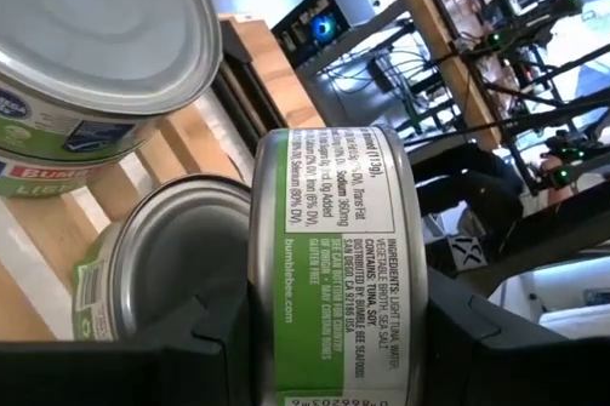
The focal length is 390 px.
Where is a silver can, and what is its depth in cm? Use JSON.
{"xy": [338, 261], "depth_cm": 7.3}
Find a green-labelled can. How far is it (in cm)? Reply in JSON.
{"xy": [1, 173], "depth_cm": 10.5}
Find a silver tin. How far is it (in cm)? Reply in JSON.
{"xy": [106, 40], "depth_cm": 9.1}
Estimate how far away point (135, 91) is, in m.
0.093
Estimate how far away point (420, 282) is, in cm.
7.4
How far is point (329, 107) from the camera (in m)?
2.069
